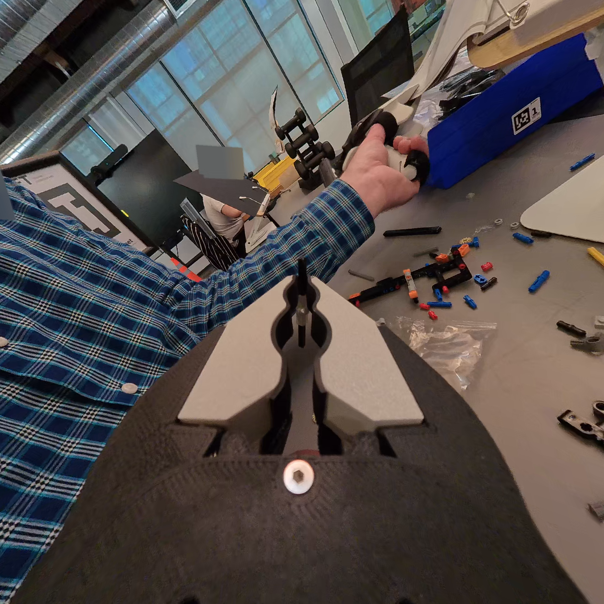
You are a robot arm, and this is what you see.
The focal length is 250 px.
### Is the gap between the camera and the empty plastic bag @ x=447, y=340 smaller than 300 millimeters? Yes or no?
yes

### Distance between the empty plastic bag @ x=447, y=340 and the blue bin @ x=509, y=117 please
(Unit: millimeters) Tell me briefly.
That's roughly 383 millimeters.

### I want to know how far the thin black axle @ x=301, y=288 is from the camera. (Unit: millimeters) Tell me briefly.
I'd say 134 millimeters.

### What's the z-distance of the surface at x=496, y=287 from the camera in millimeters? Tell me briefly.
Estimated at 248 millimeters.

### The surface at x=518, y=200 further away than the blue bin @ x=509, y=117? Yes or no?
no

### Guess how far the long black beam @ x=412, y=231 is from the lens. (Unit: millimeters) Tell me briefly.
Around 393 millimeters.

